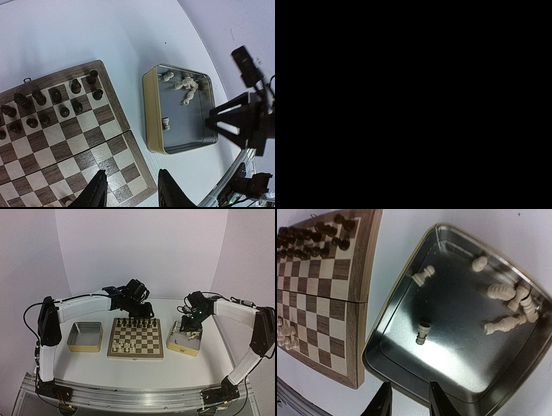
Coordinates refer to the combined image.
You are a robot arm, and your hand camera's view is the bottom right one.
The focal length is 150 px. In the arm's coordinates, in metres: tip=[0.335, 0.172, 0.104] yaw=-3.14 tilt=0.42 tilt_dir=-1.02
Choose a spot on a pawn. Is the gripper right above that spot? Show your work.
Pawn: pixel (423, 276)
Where the gripper would land: (428, 343)
Offset right in the picture: about -0.004 m
Offset up in the picture: about 0.087 m
Picture right, in the arm's axes = (cos(yaw), sin(yaw)) = (cos(-3.14), sin(-3.14)) = (-1.000, -0.002)
Picture up, in the arm's axes = (-sin(yaw), cos(yaw)) = (0.002, -1.000)
Move = offset right * picture right + offset up * picture up = -0.004 * (-1.000, -0.002) + 0.087 * (0.002, -1.000) = (0.004, -0.087) m
Target = tip + move = (0.335, 0.172) + (0.004, -0.087) = (0.339, 0.085) m
Length of the move = sqrt(0.004^2 + (-0.087)^2) = 0.087 m
Lined up (within 0.02 m)? 0.087 >= 0.02, so no
